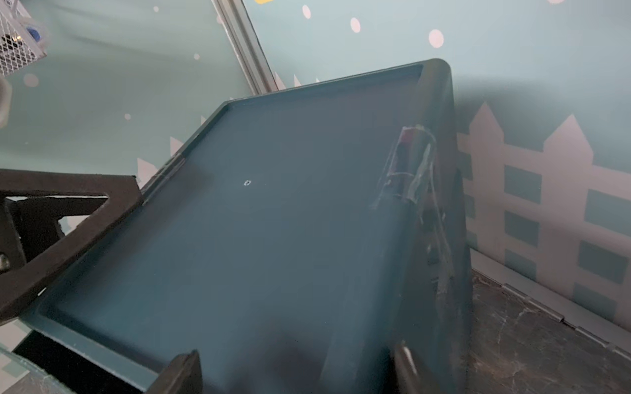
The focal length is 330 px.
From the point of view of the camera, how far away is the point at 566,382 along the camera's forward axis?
26.7 cm

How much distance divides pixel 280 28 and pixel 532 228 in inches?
15.01

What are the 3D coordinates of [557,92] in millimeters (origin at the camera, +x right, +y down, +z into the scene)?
(167, -68, 245)

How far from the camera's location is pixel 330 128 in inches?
7.45

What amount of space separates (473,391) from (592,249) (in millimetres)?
144

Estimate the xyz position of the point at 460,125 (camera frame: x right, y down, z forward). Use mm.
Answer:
(135, -63, 325)

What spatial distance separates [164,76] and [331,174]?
1.470 ft

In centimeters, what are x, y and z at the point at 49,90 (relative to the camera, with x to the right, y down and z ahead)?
(-36.1, -13.5, 42.3)

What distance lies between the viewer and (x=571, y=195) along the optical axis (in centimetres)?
27.9

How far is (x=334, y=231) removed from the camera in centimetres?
13.3

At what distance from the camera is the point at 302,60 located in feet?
1.537

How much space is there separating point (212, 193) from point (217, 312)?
0.247ft

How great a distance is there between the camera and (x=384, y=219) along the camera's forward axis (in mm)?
121

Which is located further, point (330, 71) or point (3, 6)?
point (330, 71)

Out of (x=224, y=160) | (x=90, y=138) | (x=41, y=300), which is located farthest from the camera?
(x=90, y=138)

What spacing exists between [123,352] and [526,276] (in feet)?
1.231

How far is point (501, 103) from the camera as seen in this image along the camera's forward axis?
11.08 inches

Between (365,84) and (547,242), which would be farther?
(547,242)

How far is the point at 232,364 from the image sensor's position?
0.349 feet

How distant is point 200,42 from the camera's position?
51.3 centimetres

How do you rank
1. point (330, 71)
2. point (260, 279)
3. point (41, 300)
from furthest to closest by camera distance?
point (330, 71), point (41, 300), point (260, 279)

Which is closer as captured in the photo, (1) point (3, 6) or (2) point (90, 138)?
(1) point (3, 6)

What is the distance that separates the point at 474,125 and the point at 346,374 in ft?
0.923
